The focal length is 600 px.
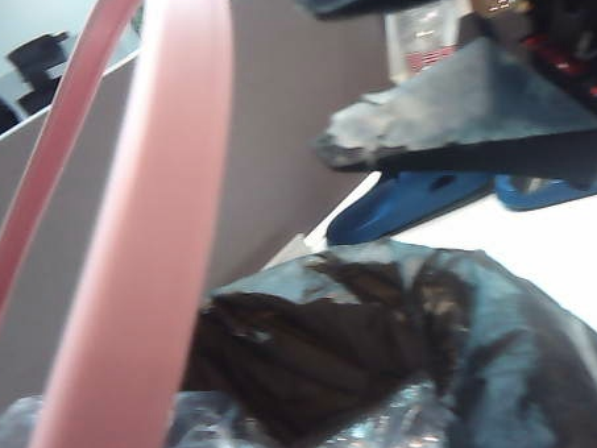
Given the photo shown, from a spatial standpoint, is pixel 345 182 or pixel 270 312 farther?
pixel 345 182

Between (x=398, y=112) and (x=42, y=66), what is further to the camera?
(x=42, y=66)

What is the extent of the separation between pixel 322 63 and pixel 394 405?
702 mm

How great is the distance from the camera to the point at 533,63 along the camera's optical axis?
0.179 metres

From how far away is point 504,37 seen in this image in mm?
187

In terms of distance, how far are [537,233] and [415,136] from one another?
0.566m

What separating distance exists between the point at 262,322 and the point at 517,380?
0.160m

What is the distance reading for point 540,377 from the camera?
5.43 inches

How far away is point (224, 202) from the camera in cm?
79.5

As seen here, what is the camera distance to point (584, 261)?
59.6 cm

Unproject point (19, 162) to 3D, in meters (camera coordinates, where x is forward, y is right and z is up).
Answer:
(0.638, -0.288, 0.063)

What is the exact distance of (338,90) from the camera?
892mm

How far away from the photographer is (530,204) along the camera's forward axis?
71.1 centimetres

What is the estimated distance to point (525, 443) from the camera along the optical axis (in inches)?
4.89

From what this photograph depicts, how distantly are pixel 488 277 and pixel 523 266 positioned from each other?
0.483m

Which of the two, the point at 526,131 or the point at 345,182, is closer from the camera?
the point at 526,131

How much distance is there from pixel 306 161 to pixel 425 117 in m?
0.711

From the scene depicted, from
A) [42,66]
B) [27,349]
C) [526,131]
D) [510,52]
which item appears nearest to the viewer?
[526,131]

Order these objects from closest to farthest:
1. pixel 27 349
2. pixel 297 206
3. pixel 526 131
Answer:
pixel 526 131, pixel 27 349, pixel 297 206

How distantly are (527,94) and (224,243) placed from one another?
0.655 meters

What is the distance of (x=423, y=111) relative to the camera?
168 mm

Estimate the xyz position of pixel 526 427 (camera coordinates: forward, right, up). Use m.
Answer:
(0.127, 0.050, -0.044)

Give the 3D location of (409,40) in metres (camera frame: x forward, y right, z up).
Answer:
(0.897, 0.166, 0.275)
